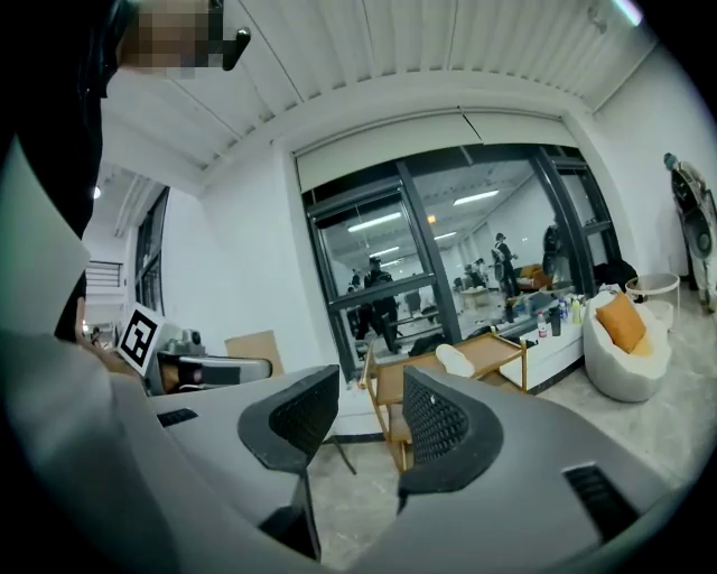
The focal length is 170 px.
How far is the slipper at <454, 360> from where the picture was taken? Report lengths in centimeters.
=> 64.6
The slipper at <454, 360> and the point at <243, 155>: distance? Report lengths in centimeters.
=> 234.0
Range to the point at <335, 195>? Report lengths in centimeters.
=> 134.0
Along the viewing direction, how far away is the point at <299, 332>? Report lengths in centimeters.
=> 108.4
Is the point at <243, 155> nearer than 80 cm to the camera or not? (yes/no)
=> No
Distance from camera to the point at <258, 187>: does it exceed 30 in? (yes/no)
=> Yes
